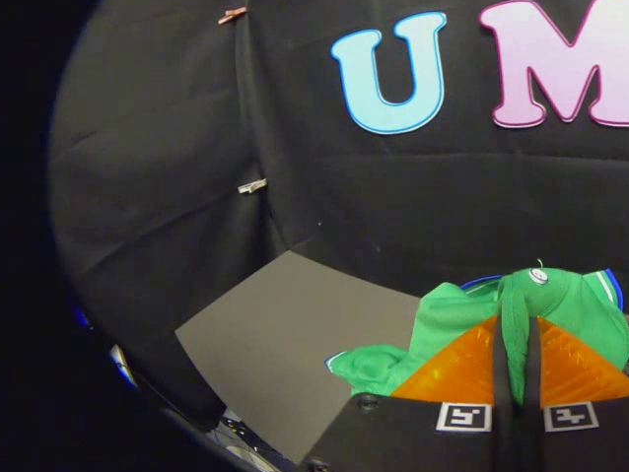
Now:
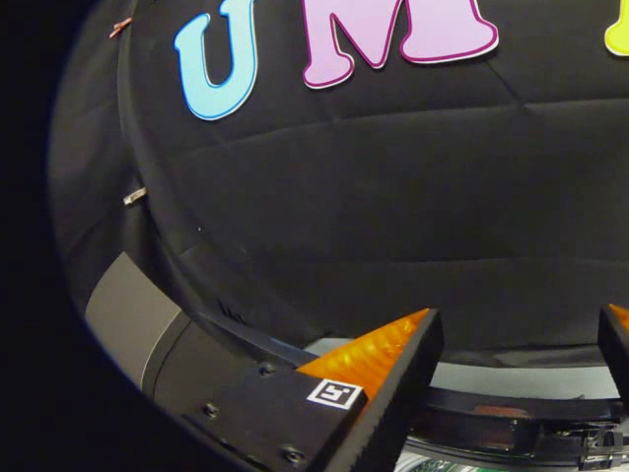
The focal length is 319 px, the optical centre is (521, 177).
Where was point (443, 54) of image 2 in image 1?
[623, 120]
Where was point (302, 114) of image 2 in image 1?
[483, 144]
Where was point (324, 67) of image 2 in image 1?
[516, 111]
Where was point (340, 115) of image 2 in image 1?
[523, 151]
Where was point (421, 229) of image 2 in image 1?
[572, 247]
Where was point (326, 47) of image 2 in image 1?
[521, 95]
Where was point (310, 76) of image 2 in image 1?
[500, 115]
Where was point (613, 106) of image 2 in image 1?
out of view
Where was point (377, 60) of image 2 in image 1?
[567, 115]
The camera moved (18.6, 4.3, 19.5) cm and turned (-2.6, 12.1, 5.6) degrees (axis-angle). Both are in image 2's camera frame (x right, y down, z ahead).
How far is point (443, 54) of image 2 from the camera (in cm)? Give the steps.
In image 1: (623, 120)
Lens distortion: too large to triangulate
Depth ≈ 46.6 cm
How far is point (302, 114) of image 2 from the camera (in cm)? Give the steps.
In image 1: (483, 144)
Lens distortion: too large to triangulate
Depth ≈ 50.6 cm
